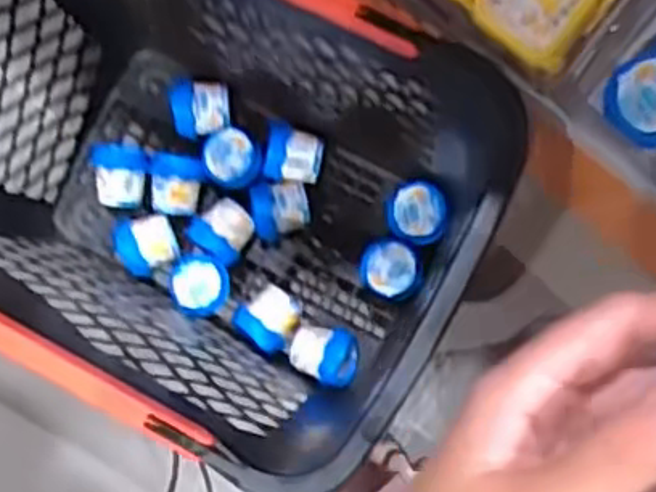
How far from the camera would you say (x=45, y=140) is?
1.189 meters

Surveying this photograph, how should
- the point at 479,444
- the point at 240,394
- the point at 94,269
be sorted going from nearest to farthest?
the point at 479,444 → the point at 240,394 → the point at 94,269

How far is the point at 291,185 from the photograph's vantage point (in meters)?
1.166

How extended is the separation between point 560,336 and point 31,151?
1.000 metres

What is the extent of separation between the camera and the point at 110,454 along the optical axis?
128.6 cm

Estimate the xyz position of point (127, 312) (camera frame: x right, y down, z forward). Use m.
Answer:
(-0.210, 0.070, 1.015)

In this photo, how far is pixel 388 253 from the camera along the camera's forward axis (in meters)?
1.138

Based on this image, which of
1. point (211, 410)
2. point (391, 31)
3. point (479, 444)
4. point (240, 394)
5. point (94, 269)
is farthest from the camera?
point (94, 269)

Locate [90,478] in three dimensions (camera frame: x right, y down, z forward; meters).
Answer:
(-0.325, 0.318, 1.305)

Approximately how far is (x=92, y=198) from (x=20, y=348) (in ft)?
1.702

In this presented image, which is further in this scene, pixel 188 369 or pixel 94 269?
pixel 94 269

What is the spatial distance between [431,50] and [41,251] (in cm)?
54.8

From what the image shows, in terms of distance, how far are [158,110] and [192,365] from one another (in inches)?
17.64

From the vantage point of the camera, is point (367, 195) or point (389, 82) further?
point (367, 195)

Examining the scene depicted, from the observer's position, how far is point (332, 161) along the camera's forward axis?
48.11 inches

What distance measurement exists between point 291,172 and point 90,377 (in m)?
0.470

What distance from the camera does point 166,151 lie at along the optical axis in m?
1.261

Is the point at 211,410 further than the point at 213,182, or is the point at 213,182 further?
the point at 213,182

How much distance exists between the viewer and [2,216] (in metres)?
1.145

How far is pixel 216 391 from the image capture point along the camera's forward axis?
89.1 centimetres

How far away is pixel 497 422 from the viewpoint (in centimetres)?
26.4

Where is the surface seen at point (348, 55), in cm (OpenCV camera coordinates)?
(1.7, -16.7, 89.0)

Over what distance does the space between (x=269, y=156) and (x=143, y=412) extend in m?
0.477
